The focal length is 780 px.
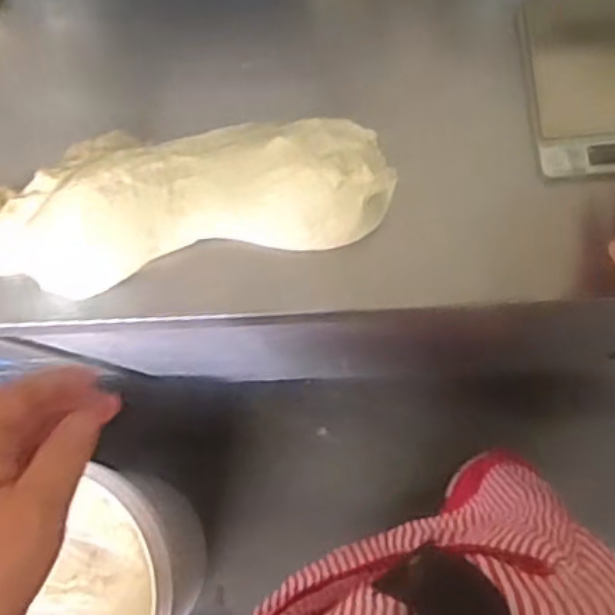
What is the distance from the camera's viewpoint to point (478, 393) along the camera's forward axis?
1.319 metres

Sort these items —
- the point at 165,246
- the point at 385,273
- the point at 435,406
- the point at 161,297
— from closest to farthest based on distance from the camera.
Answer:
1. the point at 165,246
2. the point at 161,297
3. the point at 385,273
4. the point at 435,406

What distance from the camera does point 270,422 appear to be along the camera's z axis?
126.1 cm

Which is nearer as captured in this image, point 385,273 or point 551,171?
point 551,171

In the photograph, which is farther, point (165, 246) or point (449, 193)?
point (449, 193)

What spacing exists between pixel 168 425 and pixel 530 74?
0.861 metres

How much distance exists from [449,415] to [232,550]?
410mm

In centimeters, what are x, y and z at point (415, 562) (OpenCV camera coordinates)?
(4.5, 10.4, 32.6)

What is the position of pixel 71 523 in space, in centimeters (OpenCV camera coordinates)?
(-26.9, 24.7, 94.2)

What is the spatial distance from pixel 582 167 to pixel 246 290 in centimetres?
42.9

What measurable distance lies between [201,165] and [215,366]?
0.506 meters

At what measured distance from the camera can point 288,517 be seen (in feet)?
4.137

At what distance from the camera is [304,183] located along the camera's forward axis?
0.475 metres

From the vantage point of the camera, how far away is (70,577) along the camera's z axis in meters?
0.942

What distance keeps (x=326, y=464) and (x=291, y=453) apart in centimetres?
6.0

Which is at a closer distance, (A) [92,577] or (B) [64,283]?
(B) [64,283]

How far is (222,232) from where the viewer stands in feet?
1.604

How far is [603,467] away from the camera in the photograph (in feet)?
4.113

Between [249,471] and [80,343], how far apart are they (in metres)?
0.536

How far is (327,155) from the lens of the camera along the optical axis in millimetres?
474

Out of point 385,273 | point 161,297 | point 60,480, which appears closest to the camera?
point 60,480

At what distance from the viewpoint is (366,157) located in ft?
1.561

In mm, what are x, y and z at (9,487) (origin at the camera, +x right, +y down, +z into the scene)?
(-125, 75, 346)
